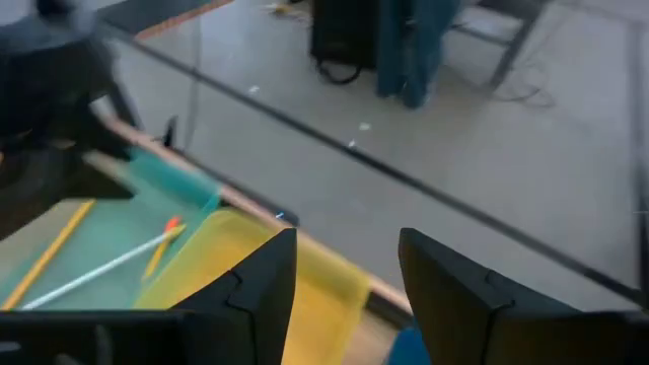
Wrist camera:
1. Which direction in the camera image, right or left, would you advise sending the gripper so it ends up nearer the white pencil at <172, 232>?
left
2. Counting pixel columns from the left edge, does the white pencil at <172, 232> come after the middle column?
no
